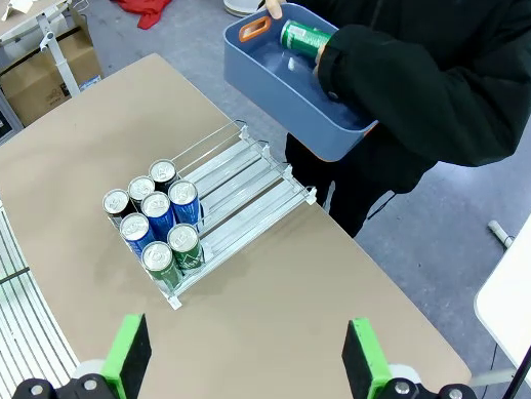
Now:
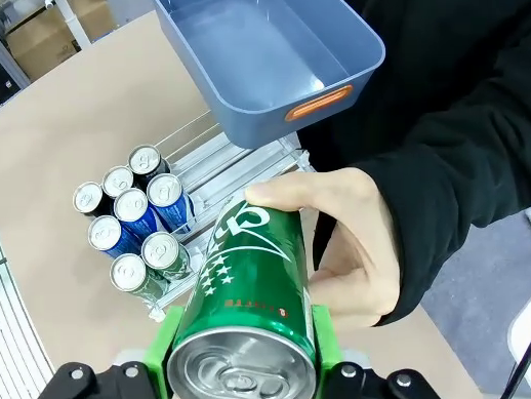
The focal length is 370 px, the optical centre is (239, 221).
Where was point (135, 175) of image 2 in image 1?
[156, 183]
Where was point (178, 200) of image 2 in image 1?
[194, 200]
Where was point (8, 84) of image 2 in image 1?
[0, 124]
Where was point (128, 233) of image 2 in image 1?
[153, 228]
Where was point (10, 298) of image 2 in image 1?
[26, 308]
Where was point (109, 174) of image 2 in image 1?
[133, 183]
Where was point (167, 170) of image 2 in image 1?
[179, 181]
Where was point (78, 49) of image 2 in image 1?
[66, 93]
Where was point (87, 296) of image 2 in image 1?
[109, 293]
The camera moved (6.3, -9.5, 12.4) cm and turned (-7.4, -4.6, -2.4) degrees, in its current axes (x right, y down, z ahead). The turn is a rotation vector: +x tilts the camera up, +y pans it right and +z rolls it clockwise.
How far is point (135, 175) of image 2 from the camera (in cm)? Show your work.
Same point in image 1: (156, 183)
Lens distortion: small
With the camera's turn undone = (156, 183) rotated by (7.4, 4.6, 2.4) degrees = (188, 132)
Shift in x = 188 - 135 = 53 px
Pixels from centre = 188 - 239 = -51 px
Depth = (focal length * move right - pixels from centre * move ahead) / shift = (370 * 6.3 - (-51) * 12.4) / 53 = (2331 - (-632.4)) / 53 = 2963.4 / 53 = 55.9 cm
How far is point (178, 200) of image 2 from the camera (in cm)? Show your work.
Same point in image 1: (194, 200)
Lens distortion: small
With the camera's turn undone = (194, 200) rotated by (7.4, 4.6, 2.4) degrees = (225, 150)
Shift in y = 150 - 200 = -50 px
Pixels from centre = 150 - 221 = -71 px
Depth = (focal length * move down - pixels from centre * move ahead) / shift = (370 * (-9.5) - (-71) * 12.4) / (-50) = (-3515 - (-880.4)) / (-50) = -2634.6 / (-50) = 52.7 cm
